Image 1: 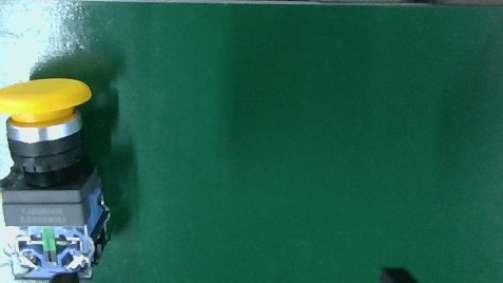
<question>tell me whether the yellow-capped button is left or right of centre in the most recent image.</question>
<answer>Left.</answer>
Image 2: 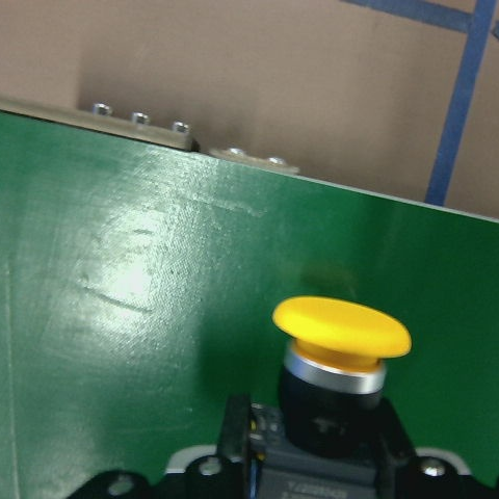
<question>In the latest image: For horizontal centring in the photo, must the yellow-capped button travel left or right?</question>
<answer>Left.</answer>
